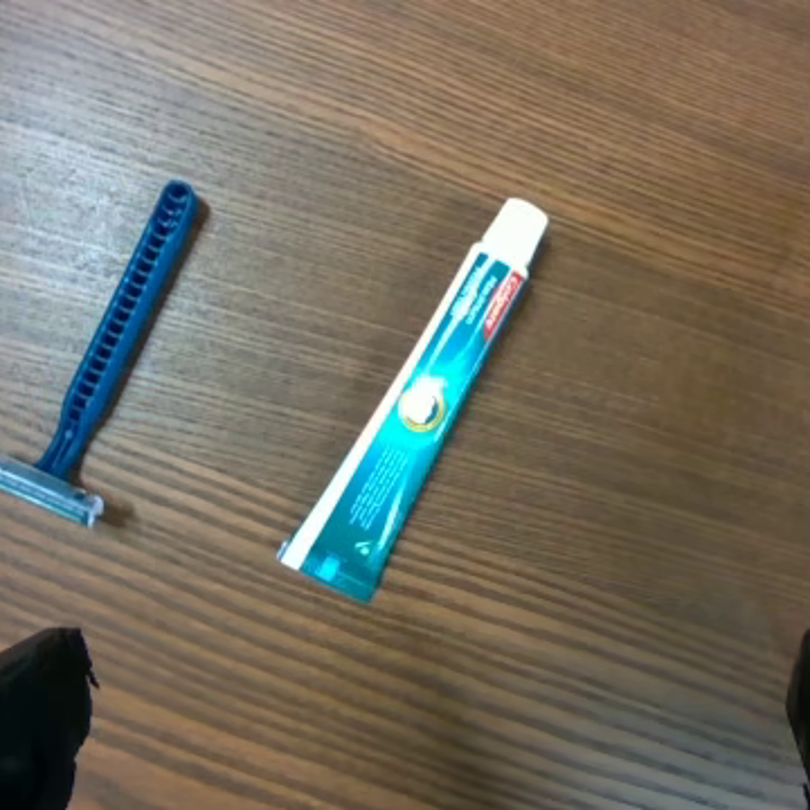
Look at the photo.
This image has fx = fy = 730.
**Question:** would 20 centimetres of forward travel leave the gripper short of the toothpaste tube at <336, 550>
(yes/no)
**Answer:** no

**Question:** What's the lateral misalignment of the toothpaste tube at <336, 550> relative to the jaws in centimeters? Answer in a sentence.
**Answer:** To line the gripper up with the toothpaste tube at <336, 550>, it needs to move 3.6 centimetres left.

